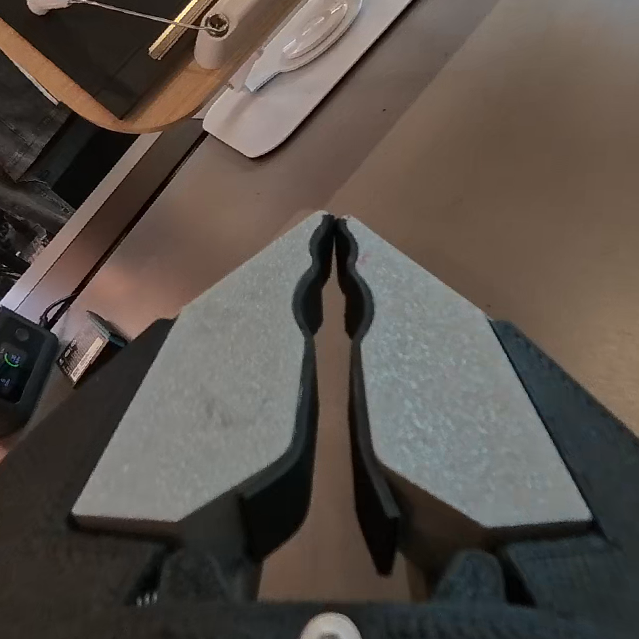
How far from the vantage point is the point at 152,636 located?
0.05m

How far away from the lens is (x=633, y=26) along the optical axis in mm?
212

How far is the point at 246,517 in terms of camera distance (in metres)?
0.07

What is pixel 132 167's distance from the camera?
1.789 ft

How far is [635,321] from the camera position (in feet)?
0.51

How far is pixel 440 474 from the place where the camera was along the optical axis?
72mm

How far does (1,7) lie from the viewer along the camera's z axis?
0.860 ft

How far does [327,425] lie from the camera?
0.682 ft
